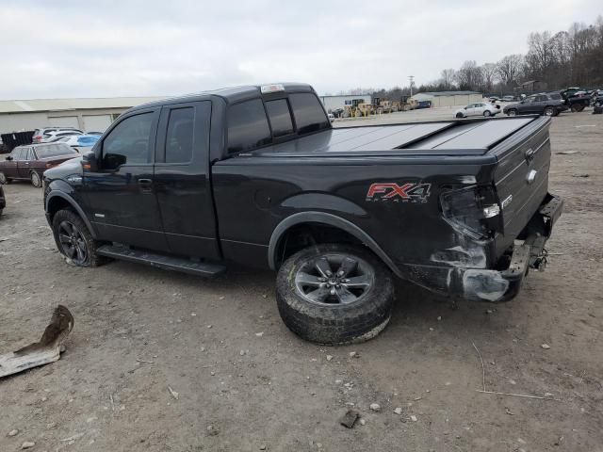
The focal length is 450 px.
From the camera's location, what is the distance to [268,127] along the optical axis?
14.8 ft

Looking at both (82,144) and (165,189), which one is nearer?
(165,189)

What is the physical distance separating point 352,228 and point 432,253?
23.6 inches

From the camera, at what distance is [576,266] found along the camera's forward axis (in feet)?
14.9

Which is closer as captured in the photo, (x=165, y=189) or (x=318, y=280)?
(x=318, y=280)

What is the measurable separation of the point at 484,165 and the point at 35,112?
173 ft

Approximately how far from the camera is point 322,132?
522 centimetres

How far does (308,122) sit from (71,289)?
10.8 ft

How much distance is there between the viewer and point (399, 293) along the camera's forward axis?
4305 millimetres

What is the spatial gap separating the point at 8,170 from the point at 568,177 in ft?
53.4

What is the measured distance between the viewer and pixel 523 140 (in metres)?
3.22

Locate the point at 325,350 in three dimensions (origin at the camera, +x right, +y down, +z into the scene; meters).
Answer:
(0.18, 0.95, 3.43)

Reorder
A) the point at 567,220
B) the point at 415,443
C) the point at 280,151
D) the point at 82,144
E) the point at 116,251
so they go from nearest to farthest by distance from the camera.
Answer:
the point at 415,443 < the point at 280,151 < the point at 116,251 < the point at 567,220 < the point at 82,144

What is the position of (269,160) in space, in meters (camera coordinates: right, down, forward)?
(-0.26, -0.53, 3.65)

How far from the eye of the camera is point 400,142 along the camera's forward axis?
144 inches

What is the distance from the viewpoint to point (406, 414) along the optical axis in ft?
8.81

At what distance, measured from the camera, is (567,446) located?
2338mm

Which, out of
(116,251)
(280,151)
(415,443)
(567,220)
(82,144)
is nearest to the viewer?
(415,443)

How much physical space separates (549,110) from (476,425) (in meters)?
32.7

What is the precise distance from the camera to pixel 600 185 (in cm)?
827

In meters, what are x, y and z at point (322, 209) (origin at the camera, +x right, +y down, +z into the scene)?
(0.16, -0.12, 3.41)

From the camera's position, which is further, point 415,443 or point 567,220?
point 567,220

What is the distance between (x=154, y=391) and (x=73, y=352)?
3.45ft
